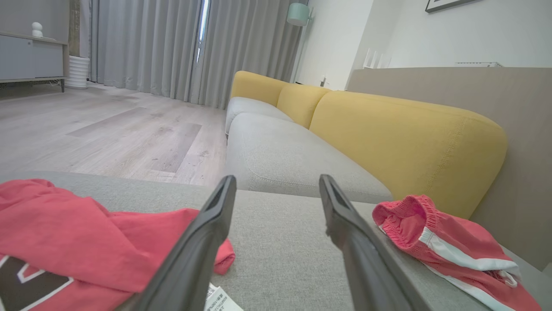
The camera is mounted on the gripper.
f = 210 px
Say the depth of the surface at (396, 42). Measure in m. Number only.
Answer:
1.70
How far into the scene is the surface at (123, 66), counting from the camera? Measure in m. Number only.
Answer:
2.96
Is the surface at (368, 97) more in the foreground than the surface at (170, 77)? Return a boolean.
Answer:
true
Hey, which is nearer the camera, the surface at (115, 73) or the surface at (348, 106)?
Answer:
surface at (348, 106)
